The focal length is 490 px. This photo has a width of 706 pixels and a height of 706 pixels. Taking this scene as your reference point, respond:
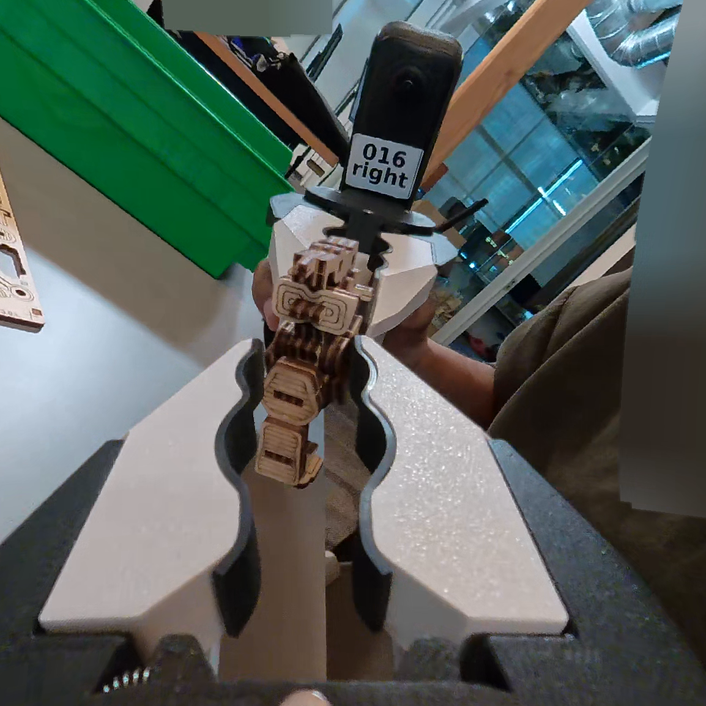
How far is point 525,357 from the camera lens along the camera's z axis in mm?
397

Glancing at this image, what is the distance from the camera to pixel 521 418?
0.328 metres

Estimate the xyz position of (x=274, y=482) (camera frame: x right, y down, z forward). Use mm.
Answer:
(-45, 75, 274)

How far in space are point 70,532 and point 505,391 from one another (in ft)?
1.209

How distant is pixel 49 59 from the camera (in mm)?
329

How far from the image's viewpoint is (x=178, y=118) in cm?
35.4

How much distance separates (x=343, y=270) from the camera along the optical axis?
0.138m

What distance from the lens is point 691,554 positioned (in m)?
0.203

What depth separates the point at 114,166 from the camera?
0.368 meters

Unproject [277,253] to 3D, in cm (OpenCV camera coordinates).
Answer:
(-3.0, -3.7, 19.0)

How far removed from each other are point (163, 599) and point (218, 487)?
21mm

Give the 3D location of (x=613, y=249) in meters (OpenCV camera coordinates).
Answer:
(0.369, -0.142, 0.752)

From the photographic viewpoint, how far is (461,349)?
475.8 centimetres

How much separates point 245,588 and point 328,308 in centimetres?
7.6

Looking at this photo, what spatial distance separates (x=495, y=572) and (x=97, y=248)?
0.325 meters

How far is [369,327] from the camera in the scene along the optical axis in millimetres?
164
